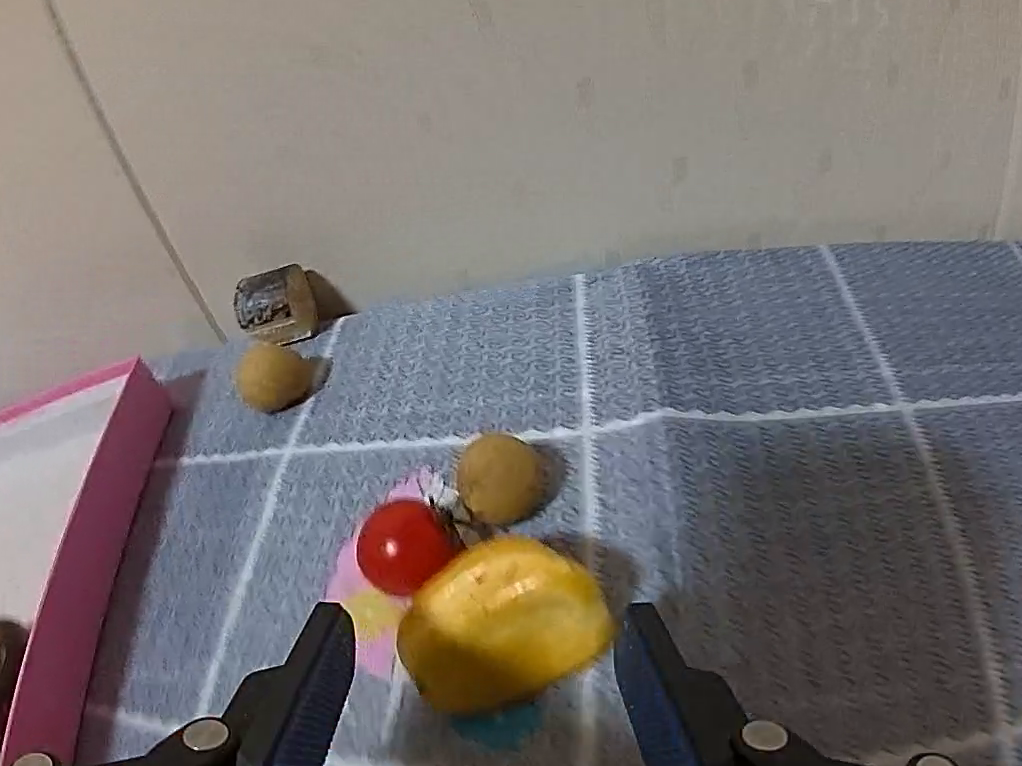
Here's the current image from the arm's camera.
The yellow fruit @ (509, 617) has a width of 4.5 cm.
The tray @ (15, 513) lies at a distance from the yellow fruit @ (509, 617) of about 25.9 cm.
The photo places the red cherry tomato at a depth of 15.0 cm.
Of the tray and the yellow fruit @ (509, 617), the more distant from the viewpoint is the tray.
